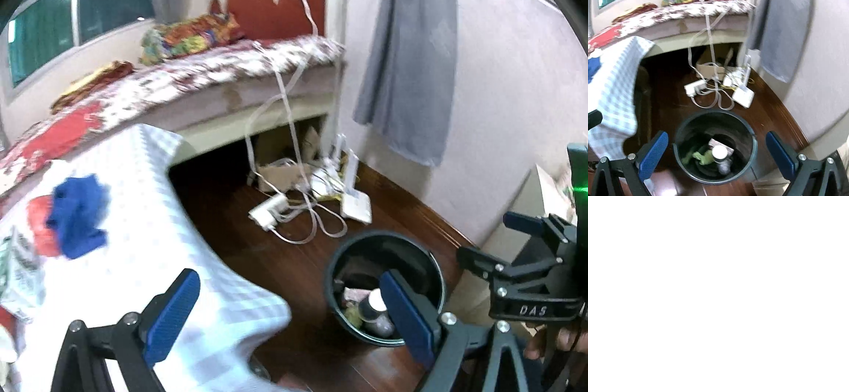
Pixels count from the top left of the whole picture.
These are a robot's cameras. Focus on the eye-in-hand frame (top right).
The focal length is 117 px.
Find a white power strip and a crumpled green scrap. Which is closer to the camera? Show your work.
White power strip: at (695, 87), depth ≈ 73.0 cm
Crumpled green scrap: at (704, 157), depth ≈ 46.2 cm
Depths: 46.2 < 73.0
Answer: crumpled green scrap
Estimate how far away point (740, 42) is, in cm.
79.5
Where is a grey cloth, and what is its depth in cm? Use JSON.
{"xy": [781, 23], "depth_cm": 29.5}
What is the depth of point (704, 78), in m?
0.809
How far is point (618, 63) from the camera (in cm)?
26.4
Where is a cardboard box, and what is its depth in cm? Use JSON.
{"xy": [709, 69], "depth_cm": 79.1}
